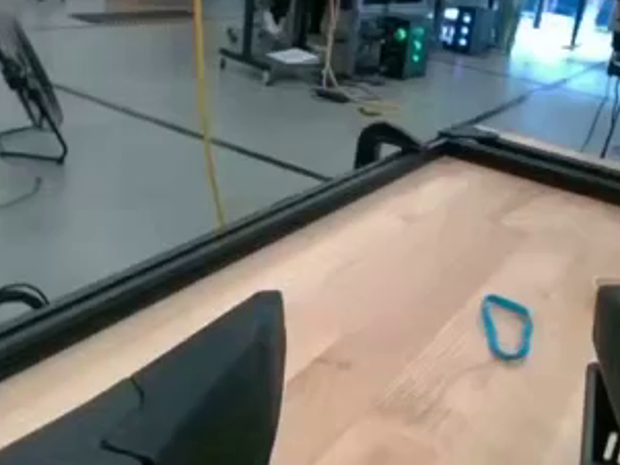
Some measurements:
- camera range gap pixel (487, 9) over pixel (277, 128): 4.4 feet
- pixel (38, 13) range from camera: 17.2 feet
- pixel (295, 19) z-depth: 15.3 feet
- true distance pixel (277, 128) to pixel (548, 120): 5.9 feet
